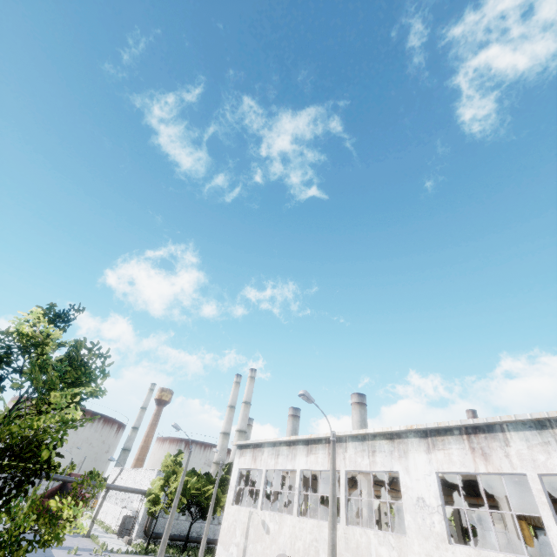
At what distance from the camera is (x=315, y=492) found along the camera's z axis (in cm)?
4478

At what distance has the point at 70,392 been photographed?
22.8 ft

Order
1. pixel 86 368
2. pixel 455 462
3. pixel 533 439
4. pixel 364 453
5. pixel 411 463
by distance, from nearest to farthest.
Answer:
pixel 86 368
pixel 533 439
pixel 455 462
pixel 411 463
pixel 364 453

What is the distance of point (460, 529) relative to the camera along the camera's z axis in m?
23.3

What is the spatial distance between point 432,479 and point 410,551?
329cm

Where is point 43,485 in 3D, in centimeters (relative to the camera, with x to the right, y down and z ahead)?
(-6111, 5385, 7256)

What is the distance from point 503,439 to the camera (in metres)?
12.5

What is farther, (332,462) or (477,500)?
(477,500)

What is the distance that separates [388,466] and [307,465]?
647 centimetres

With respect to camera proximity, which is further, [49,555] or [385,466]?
[49,555]

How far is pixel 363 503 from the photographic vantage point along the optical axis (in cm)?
1842

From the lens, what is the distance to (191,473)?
37.7 meters

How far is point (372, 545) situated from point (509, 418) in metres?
9.50

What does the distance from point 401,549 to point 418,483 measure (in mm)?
2945

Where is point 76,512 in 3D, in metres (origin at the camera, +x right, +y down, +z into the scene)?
(-4.82, 5.56, 6.63)

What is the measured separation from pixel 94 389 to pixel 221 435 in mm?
69338

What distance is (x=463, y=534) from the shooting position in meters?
23.2

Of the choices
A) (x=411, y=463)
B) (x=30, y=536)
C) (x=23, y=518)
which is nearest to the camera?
(x=23, y=518)

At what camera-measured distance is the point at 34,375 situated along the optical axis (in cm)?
634

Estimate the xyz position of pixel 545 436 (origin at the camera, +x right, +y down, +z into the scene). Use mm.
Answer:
(11015, 6523, 11500)

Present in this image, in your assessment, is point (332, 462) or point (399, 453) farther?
point (399, 453)

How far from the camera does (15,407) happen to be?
7.33m

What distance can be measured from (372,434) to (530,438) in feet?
25.6
